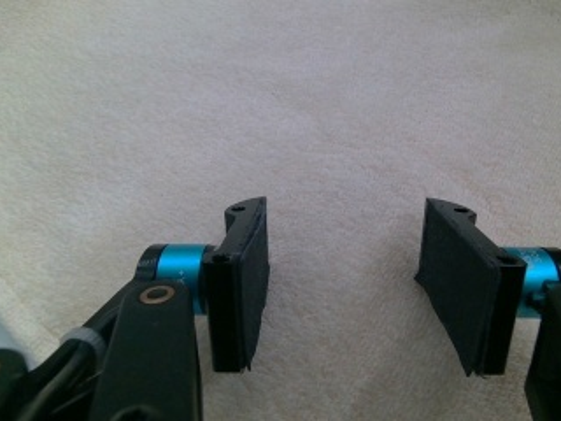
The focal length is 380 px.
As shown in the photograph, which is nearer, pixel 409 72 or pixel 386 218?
pixel 386 218

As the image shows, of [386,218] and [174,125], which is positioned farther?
[174,125]

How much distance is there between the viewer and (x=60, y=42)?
17.8cm

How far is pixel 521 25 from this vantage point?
175 millimetres

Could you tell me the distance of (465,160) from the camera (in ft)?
0.454

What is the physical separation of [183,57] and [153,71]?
0.014 metres

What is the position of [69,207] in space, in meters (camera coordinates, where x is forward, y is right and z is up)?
(0.135, -0.072, 0.001)

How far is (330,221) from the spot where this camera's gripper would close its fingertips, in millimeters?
17

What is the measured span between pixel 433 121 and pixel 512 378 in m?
0.095

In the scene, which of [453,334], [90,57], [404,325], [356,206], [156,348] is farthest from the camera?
[90,57]

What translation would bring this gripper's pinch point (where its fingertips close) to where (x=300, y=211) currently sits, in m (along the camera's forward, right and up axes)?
(0.019, -0.011, 0.007)

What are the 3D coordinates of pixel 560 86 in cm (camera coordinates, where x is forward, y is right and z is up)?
(15.5, 12.1, 5.4)

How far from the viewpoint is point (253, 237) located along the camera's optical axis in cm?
8.0

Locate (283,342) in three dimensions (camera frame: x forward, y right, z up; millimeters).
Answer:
(111, 1, -38)

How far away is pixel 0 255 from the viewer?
12.7 centimetres

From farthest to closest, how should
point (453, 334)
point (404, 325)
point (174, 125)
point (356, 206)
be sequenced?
1. point (174, 125)
2. point (356, 206)
3. point (404, 325)
4. point (453, 334)

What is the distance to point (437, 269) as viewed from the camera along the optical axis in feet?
0.284

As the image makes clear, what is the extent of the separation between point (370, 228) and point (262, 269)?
0.051 m

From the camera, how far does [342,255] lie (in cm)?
12.3

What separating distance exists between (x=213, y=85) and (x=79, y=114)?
5.4cm

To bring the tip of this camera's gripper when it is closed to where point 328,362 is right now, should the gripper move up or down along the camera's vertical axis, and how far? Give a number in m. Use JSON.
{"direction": "down", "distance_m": 0.036}

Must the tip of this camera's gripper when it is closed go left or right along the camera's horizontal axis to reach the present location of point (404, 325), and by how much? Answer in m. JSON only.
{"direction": "right", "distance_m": 0.019}

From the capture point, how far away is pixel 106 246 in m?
0.128

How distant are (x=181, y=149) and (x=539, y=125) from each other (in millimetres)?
142

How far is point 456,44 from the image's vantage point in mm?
169

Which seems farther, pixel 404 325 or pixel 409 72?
pixel 409 72

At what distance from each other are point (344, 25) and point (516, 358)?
15.4cm
